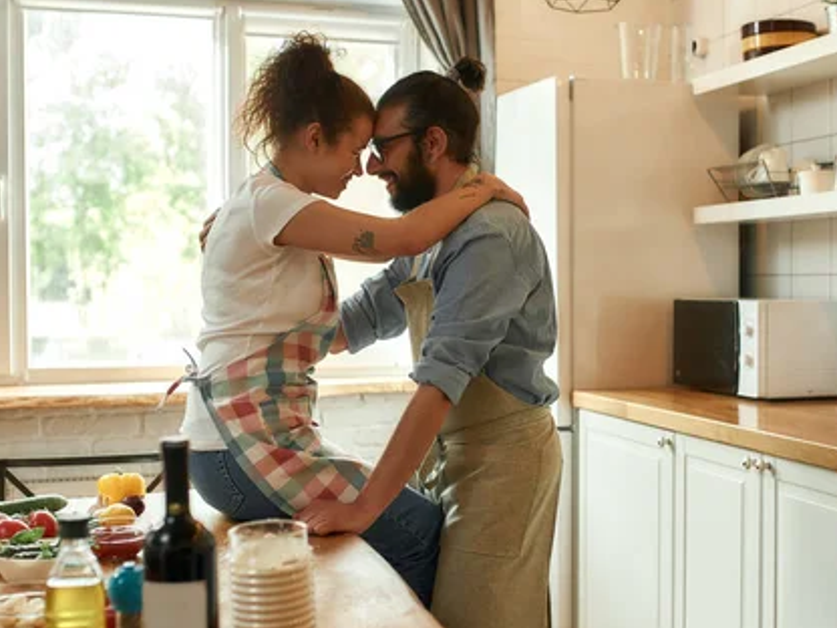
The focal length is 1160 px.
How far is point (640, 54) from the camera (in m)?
3.684
